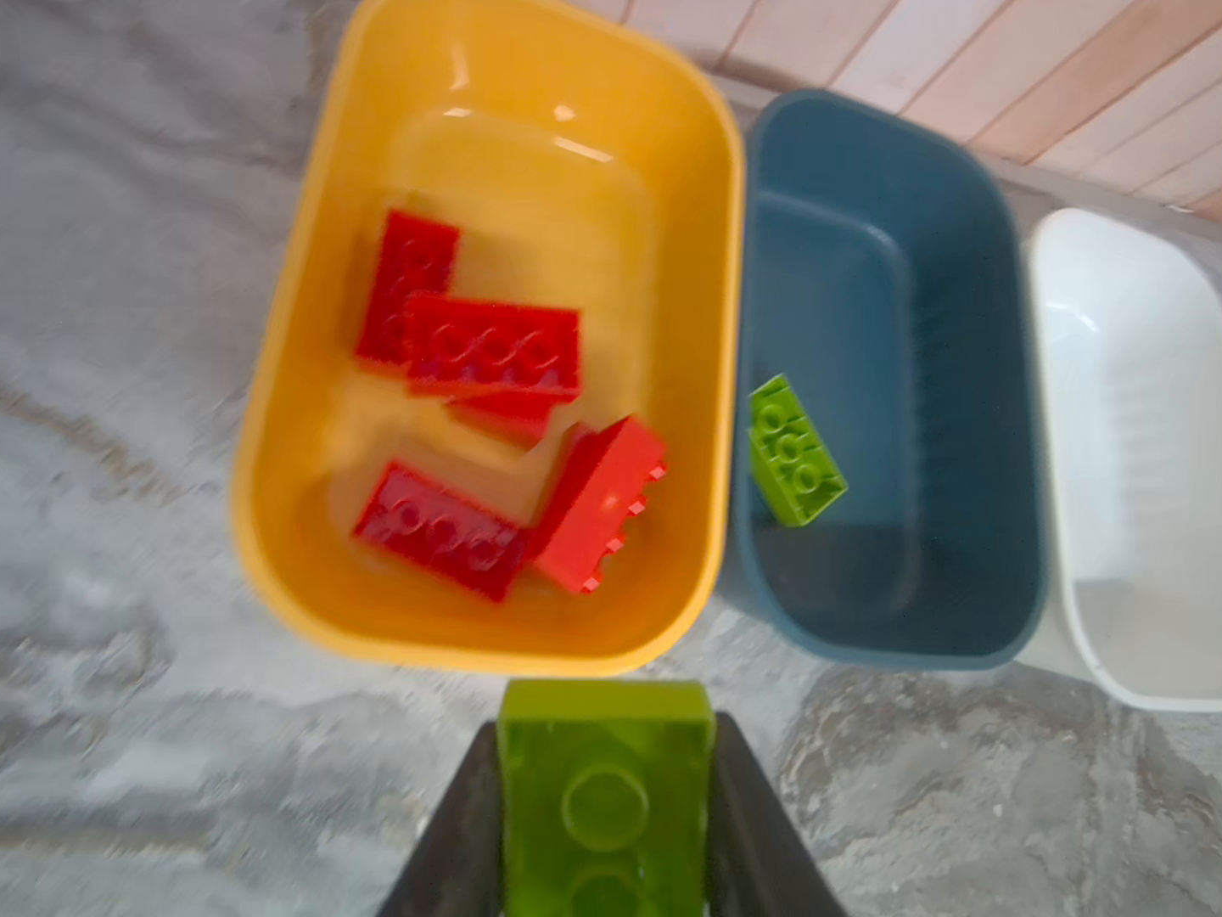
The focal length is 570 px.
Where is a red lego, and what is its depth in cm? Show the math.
Location: (423, 522)
Endpoints: (371, 496), (516, 572)
Span in the image = sqrt((516 - 371)^2 + (572 - 496)^2) = 164 px
Actual span: about 6.1 cm
Distance = focal length * actual span / span in the image = 570 * 6.1 / 164 = 21.2 cm
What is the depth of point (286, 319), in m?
0.18
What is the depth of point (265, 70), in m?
0.26
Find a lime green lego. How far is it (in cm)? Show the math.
Location: (604, 745)
Endpoints: (504, 798), (707, 798)
Span in the image = 707 - 504 = 203 px
Actual span: about 2.8 cm
Distance = focal length * actual span / span in the image = 570 * 2.8 / 203 = 7.9 cm
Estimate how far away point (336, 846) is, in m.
0.21
